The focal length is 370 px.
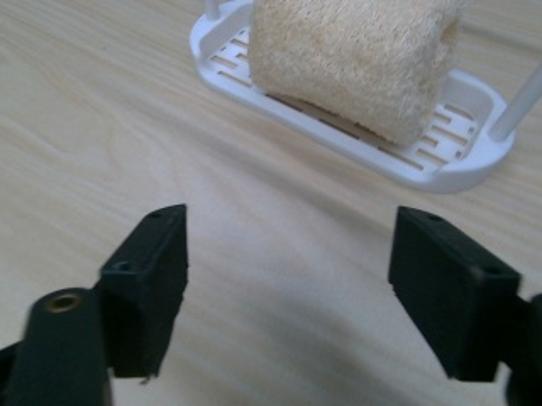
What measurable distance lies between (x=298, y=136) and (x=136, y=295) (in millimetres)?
130

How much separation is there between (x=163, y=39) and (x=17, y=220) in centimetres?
13.1

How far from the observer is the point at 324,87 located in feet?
0.483

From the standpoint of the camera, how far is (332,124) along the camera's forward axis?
0.182 meters

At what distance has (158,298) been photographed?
0.238 feet

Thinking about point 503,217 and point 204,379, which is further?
point 503,217

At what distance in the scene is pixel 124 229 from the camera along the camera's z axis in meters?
0.152

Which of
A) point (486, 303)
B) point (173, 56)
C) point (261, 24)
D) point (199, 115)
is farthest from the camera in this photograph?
point (173, 56)

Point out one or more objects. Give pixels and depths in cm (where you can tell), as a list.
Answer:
- small white slotted tray (454, 159)
- tan loofah sponge (356, 58): 13.5 cm

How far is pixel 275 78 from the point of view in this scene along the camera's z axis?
16.0 cm

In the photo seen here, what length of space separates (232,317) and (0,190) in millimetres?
122

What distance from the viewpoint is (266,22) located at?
0.148 meters

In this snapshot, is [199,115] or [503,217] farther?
[199,115]

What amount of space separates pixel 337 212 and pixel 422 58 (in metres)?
0.066

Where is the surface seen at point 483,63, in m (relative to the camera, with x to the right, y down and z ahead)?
(0.118, -0.078, 0.208)

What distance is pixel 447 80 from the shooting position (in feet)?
0.599

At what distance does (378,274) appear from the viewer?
14.4cm

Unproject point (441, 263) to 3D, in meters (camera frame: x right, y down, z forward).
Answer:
(0.036, 0.013, 0.080)
